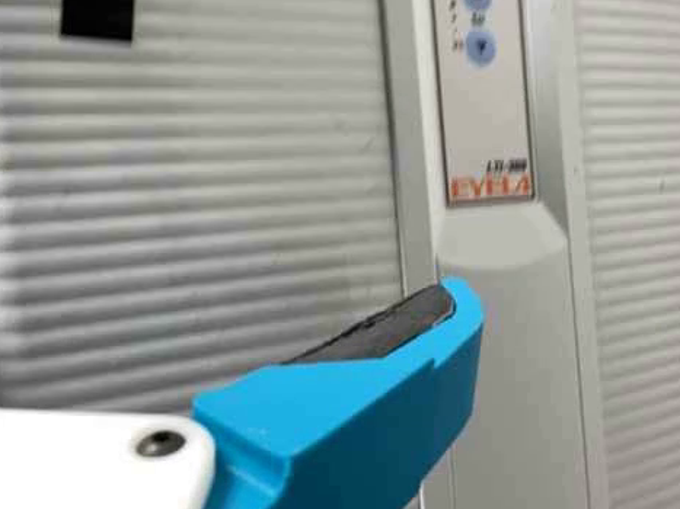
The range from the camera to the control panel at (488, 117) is 0.207 metres.
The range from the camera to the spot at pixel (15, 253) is 0.161 metres.
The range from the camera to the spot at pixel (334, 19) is 0.187 metres.
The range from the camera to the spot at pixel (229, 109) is 0.177 metres.
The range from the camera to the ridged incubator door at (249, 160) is 0.180 metres.
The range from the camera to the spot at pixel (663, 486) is 0.231 metres.
